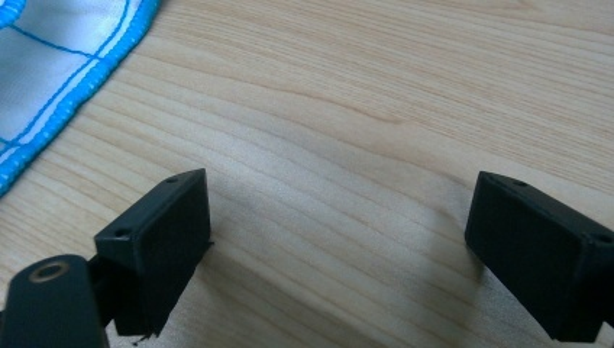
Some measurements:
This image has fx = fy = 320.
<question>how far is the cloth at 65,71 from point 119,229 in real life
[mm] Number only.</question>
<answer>112</answer>
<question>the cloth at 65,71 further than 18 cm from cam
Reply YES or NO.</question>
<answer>NO</answer>
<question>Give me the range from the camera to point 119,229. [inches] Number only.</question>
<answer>2.4</answer>
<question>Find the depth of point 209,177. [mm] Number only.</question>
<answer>110</answer>
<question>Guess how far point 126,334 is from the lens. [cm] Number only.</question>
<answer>6.4</answer>
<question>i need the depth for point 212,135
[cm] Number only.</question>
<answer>11.8</answer>
